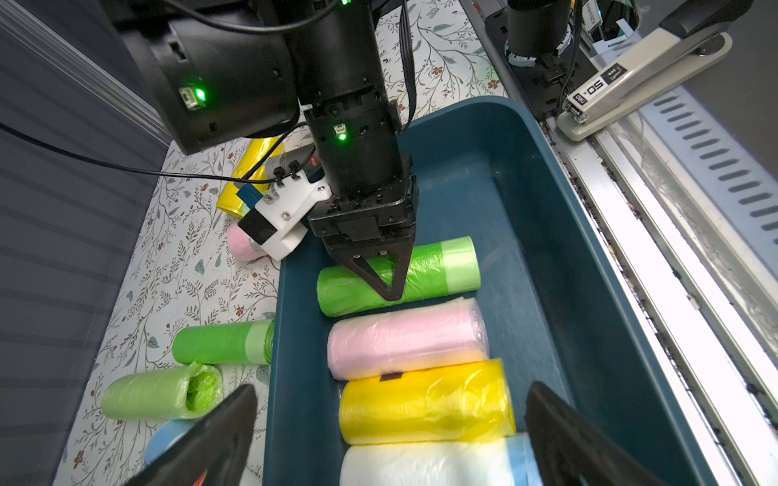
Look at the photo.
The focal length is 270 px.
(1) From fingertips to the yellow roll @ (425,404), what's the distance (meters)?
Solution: 0.112m
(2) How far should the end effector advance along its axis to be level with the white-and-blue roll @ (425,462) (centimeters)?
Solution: 3.6cm
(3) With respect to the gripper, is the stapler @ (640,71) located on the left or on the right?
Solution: Right
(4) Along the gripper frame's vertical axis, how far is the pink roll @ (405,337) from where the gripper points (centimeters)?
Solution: 6.7cm down
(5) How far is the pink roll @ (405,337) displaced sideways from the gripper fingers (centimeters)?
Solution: 1.2cm right
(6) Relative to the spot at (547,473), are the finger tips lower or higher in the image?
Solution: Higher
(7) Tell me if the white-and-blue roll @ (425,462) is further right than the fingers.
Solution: Yes
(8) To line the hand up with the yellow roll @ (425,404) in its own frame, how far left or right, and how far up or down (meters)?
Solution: 0.025m right, 0.092m down
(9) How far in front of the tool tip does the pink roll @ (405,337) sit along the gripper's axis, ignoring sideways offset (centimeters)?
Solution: 9.3cm
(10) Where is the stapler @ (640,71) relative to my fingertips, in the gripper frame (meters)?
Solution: 0.213m right, 0.105m up, 0.204m forward
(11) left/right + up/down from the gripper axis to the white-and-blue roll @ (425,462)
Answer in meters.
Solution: 0.024m right, 0.114m down
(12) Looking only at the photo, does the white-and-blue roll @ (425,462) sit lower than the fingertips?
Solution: Yes
